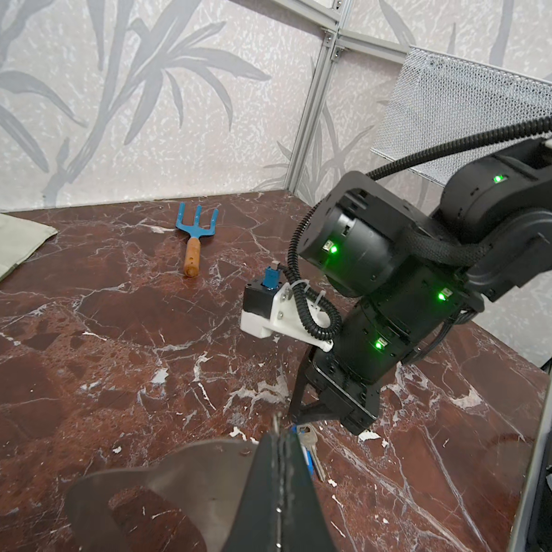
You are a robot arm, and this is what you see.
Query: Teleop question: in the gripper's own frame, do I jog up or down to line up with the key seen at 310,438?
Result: down
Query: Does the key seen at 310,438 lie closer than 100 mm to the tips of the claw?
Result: no
